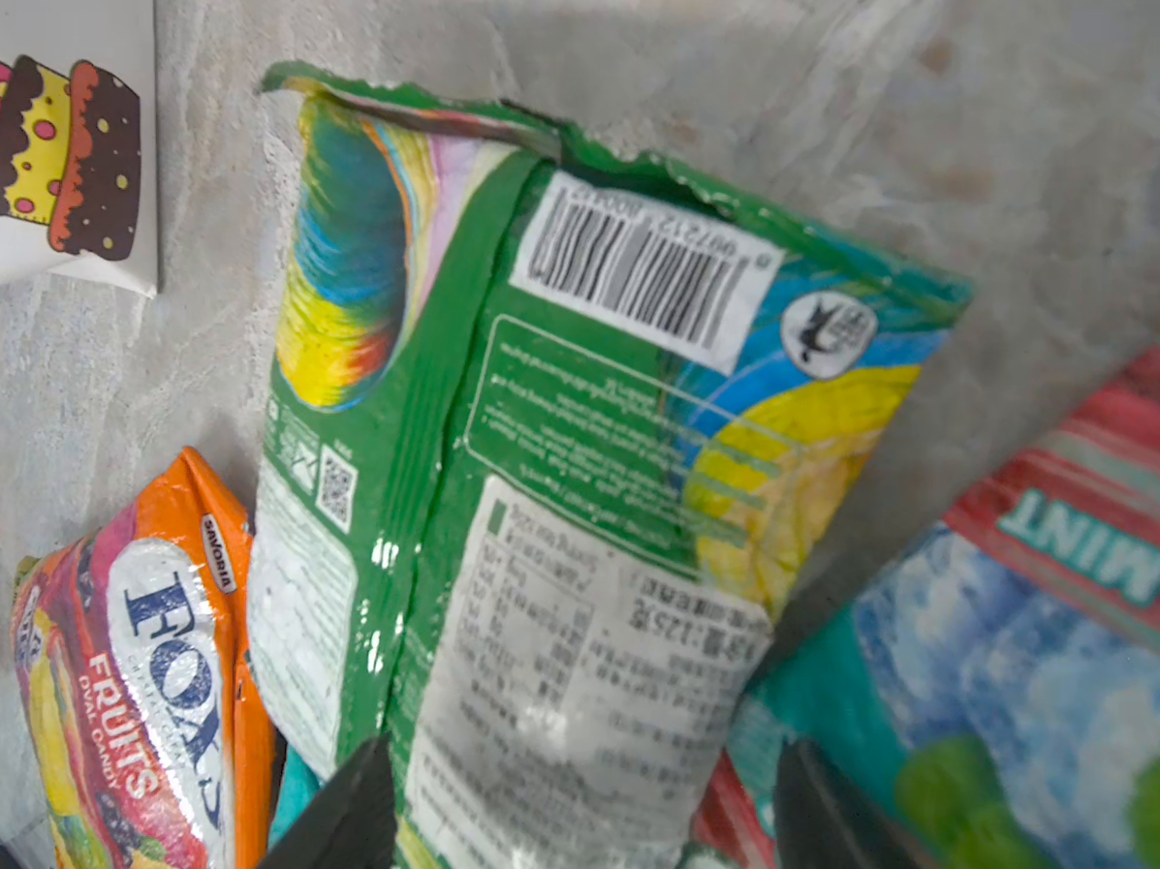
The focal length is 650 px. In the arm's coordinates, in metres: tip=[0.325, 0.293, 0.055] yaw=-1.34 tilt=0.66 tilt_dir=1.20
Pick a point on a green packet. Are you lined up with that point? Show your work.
Green packet: at (572, 448)
Where the gripper would land if it went straight down: (580, 777)
Error right in the image ≈ -0.002 m
Error up in the image ≈ 0.045 m
Image right, in the arm's axes = (cos(yaw), sin(yaw)) = (cos(-1.34), sin(-1.34)) = (0.229, -0.973)
Image up, in the arm's axes = (-sin(yaw), cos(yaw)) = (0.973, 0.229)
Move = error right · image right + error up · image up = -0.002 · (0.229, -0.973) + 0.045 · (0.973, 0.229) = (0.043, 0.012) m
New position = tip + move = (0.325, 0.293) + (0.043, 0.012) = (0.368, 0.305) m
Distance to move = √(0.043² + 0.012²) = 0.045 m
Lined up (within 0.02 m)? 0.045 ≥ 0.02, so no
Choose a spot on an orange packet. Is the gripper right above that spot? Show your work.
Orange packet: at (150, 690)
Where the gripper would land if it went straight down: (580, 777)
Error right in the image ≈ -0.165 m
Error up in the image ≈ -0.043 m, ignoring height (the point only appears above the landing spot because of the viewpoint)
Image right, in the arm's axes = (cos(yaw), sin(yaw)) = (cos(-1.34), sin(-1.34)) = (0.229, -0.973)
Image up, in the arm's axes = (-sin(yaw), cos(yaw)) = (0.973, 0.229)
Move = error right · image right + error up · image up = -0.165 · (0.229, -0.973) + (-0.043) · (0.973, 0.229) = (-0.080, 0.151) m
New position = tip + move = (0.325, 0.293) + (-0.080, 0.151) = (0.245, 0.444) m
Distance to move = √((-0.080)² + 0.151²) = 0.171 m
Lined up (within 0.02 m)? 0.171 ≥ 0.02, so no
